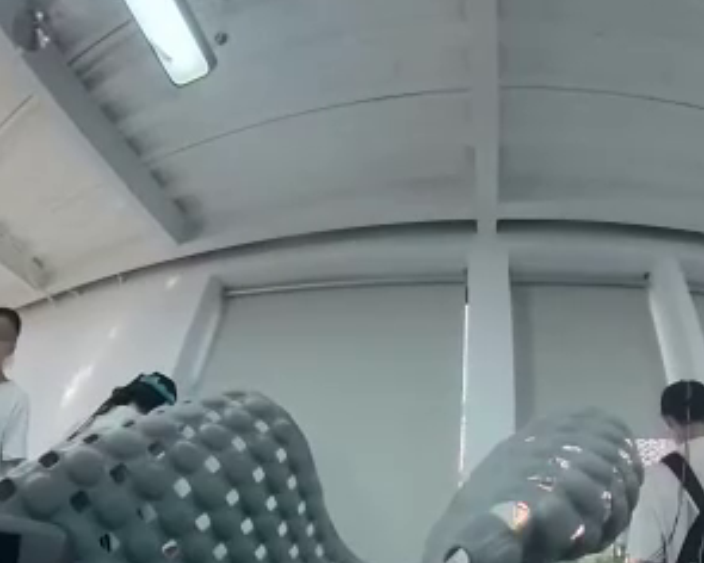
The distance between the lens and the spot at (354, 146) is 184 centimetres.
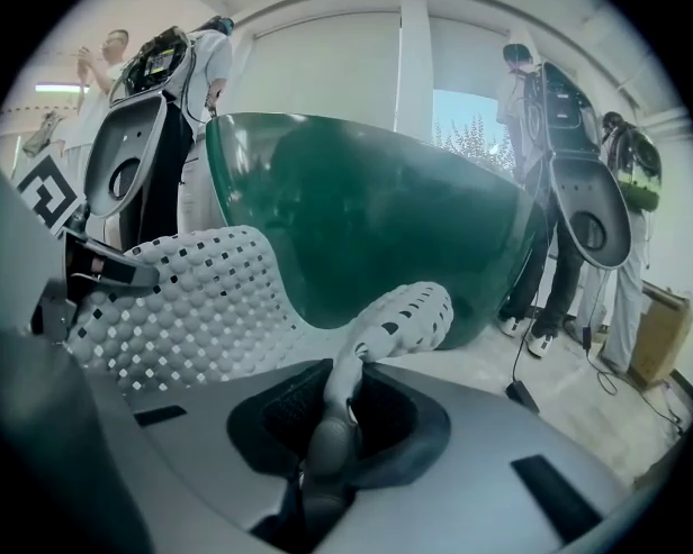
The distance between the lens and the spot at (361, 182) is 31 centimetres.
